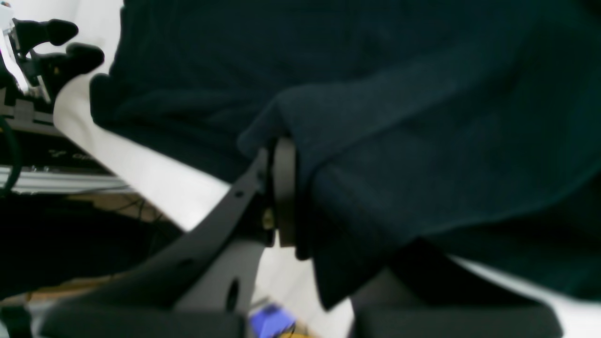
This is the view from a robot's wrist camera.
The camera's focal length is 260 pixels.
> please estimate depth for pixel (65, 174)
Around 824 millimeters.
> Pixel (191, 216): less than 500 millimeters from camera? Return a boolean.
True
> Please determine how far apart pixel (191, 216) and pixel (65, 174) are.
Around 814 millimeters.
